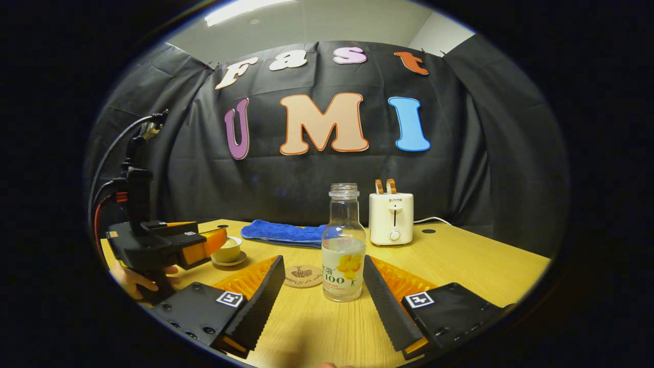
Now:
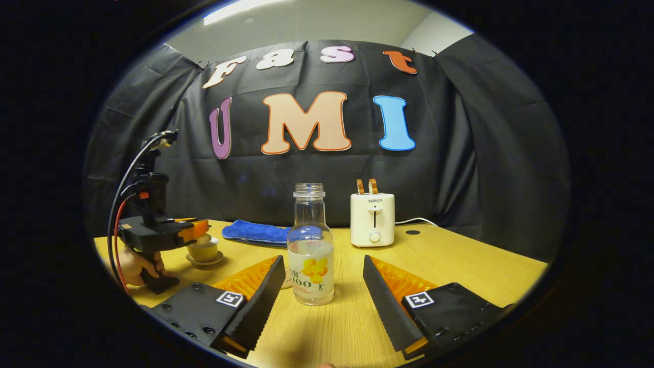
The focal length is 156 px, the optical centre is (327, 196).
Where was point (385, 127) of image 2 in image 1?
[401, 127]
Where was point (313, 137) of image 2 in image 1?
[331, 138]
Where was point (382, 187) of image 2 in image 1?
[400, 187]
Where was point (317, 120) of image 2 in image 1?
[335, 121]
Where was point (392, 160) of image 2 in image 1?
[408, 161]
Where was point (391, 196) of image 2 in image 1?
[410, 196]
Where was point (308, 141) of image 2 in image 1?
[326, 142]
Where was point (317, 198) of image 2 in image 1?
[351, 197]
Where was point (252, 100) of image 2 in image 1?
[268, 101]
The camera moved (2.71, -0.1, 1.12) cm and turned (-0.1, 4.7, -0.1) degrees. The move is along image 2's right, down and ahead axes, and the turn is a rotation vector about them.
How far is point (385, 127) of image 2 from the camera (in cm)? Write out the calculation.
Match in image 1: (401, 127)
Lens distortion: too large to triangulate
Depth by eye ≈ 54.5 cm
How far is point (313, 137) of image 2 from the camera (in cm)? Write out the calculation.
Match in image 1: (331, 138)
Lens distortion: too large to triangulate
Depth by eye ≈ 56.2 cm
